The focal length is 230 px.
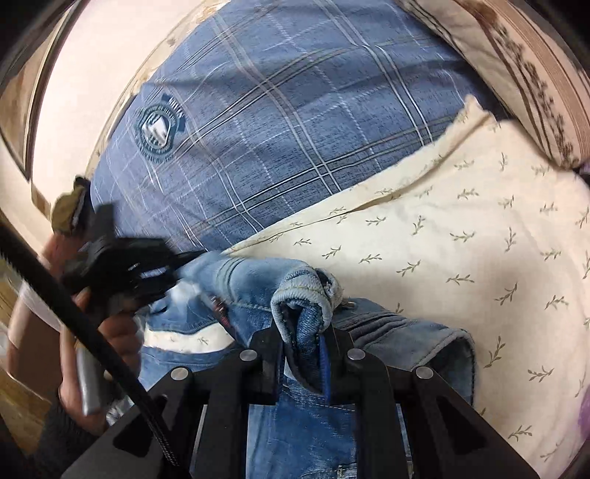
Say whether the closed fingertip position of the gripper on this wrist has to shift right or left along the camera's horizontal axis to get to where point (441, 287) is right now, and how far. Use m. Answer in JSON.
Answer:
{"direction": "right", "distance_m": 0.139}

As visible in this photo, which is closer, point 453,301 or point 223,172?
point 453,301

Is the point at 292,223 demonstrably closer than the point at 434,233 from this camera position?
No

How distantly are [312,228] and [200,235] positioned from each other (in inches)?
10.62

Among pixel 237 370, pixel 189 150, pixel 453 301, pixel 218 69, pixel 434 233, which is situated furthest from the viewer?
pixel 189 150

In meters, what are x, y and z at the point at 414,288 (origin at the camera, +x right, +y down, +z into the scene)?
(0.118, 0.038, 0.206)

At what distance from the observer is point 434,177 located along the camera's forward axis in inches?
9.83

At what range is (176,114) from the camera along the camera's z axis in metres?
0.34

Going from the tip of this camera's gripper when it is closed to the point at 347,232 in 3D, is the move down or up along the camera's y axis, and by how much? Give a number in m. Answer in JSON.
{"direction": "up", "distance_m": 0.062}

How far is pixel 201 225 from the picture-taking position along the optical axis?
455mm

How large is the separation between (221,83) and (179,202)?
0.871ft

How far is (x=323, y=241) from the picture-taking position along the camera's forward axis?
1.030 ft

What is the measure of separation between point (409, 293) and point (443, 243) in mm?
67

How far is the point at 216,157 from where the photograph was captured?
14.79 inches

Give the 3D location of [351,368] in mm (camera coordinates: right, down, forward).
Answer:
(20, 43, 74)

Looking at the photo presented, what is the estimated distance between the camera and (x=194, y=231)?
46.8 cm

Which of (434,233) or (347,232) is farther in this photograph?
(347,232)

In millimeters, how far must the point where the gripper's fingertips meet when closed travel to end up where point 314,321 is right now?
32

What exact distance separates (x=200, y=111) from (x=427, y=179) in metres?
0.40

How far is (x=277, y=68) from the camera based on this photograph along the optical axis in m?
0.26

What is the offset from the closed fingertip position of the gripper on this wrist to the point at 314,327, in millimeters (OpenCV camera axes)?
(7, -2, -31)

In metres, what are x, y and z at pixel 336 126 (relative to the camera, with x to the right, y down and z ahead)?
(0.059, -0.187, 0.300)

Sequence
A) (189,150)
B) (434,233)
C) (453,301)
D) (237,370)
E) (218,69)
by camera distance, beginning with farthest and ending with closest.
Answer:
(189,150), (218,69), (434,233), (453,301), (237,370)

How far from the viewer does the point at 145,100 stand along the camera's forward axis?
1.083ft

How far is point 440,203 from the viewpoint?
0.23 m

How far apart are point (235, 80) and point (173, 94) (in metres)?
0.15

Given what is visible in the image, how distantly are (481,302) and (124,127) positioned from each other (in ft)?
2.42
